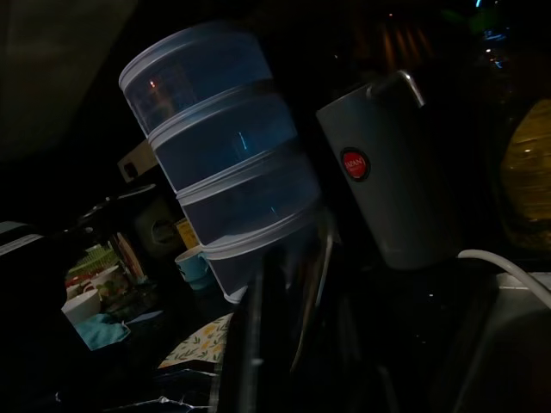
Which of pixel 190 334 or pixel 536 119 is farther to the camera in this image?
pixel 190 334

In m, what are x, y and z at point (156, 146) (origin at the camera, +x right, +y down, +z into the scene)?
(-0.176, -0.081, 0.502)

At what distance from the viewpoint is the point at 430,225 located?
413 mm

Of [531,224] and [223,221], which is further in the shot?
[223,221]

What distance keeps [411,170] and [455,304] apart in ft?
0.50

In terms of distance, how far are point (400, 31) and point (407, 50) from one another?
0.03 m

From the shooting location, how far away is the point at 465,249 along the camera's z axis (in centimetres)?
42.4

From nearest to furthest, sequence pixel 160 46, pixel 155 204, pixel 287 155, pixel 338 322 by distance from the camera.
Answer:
1. pixel 338 322
2. pixel 160 46
3. pixel 287 155
4. pixel 155 204

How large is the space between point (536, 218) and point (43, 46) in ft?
2.47

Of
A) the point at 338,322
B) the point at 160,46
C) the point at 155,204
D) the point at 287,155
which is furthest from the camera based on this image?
the point at 155,204

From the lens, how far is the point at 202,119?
0.48 m

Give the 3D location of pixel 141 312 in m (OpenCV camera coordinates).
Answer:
(-0.304, 0.253, 0.771)

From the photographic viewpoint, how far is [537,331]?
330mm

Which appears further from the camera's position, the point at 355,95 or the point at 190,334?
the point at 190,334

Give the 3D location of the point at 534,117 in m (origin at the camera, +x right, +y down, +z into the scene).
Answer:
(0.261, -0.085, 0.342)

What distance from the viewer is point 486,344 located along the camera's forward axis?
329 millimetres

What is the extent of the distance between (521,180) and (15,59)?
779 millimetres

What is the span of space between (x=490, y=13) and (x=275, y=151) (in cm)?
30.0

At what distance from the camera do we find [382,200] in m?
0.42

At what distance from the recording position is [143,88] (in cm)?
47.7

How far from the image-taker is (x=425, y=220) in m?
0.41

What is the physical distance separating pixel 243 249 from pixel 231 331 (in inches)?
17.17

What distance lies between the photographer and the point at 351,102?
0.40m
